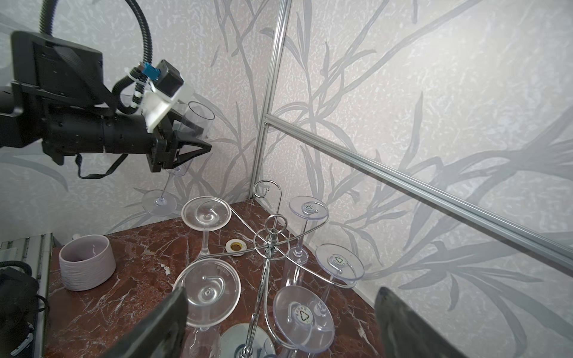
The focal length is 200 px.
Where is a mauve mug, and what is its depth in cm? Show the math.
Pixel: (94, 270)
Endpoints: (84, 236), (90, 288)
Size in pixels = sqrt((90 - 84)**2 + (288 - 236)**2) = 52 px
True size ~ 12.4 cm
Distance = focal length * true size / size in pixels = 200 * 12.4 / 52 = 47.7 cm
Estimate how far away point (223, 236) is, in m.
0.760
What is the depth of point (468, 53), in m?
0.446
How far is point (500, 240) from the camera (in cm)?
44.8
